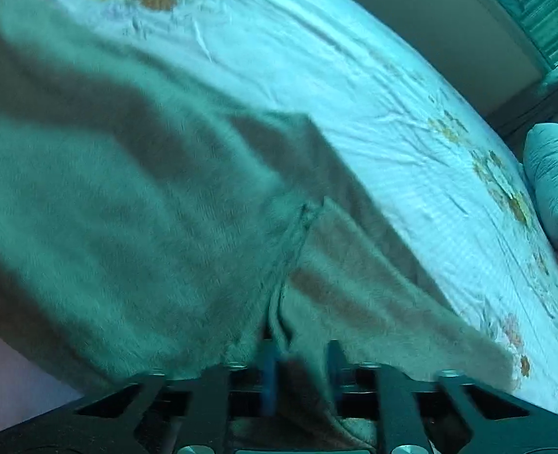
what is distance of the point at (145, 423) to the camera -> 68 millimetres.
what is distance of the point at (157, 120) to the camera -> 214 millimetres.
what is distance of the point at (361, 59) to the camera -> 616 millimetres.
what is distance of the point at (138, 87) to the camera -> 216 millimetres.
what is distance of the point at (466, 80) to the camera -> 1543 millimetres.
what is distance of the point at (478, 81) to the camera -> 1530 millimetres.
